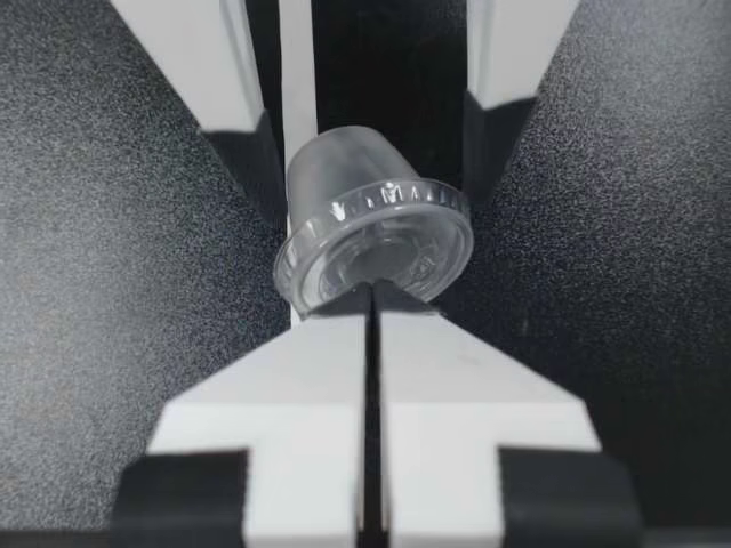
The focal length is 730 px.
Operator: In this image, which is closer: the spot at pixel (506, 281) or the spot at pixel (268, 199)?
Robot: spot at pixel (268, 199)
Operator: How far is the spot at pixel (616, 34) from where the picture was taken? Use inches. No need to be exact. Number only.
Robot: 8
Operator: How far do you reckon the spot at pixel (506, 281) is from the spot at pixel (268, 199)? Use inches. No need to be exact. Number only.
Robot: 3
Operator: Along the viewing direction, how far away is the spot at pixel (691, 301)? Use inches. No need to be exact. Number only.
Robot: 7
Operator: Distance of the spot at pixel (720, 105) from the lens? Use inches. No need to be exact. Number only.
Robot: 7
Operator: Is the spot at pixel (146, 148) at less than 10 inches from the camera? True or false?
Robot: True.
